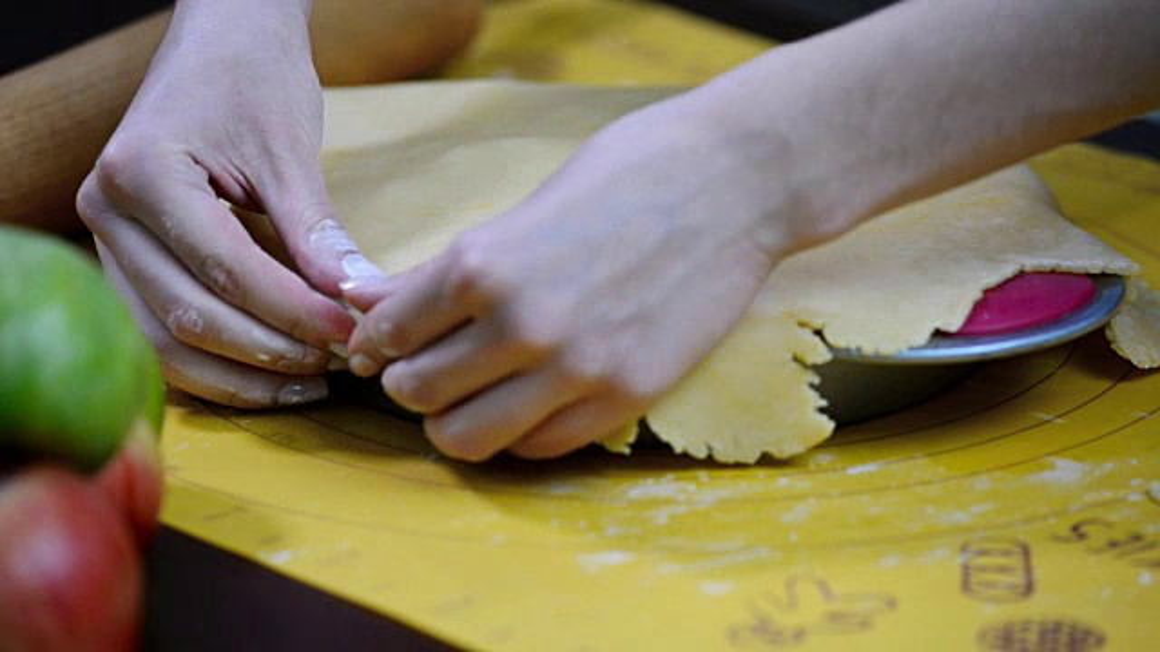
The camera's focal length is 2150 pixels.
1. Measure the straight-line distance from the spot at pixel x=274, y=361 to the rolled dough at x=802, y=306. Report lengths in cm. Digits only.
16.9
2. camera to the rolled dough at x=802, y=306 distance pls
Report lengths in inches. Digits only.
26.1
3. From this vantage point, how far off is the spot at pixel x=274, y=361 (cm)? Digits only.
68.8
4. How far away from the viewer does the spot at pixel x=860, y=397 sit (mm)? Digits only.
675
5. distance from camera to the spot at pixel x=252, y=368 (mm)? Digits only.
701
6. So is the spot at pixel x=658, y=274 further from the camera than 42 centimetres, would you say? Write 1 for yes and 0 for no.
1
